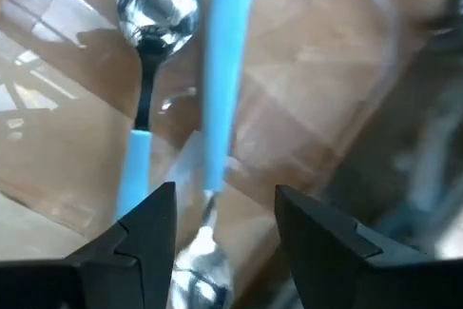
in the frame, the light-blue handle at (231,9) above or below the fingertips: Above
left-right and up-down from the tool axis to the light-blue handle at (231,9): Left 0.1 centimeters, up 6.1 centimeters
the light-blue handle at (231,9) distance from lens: 11.1 centimeters
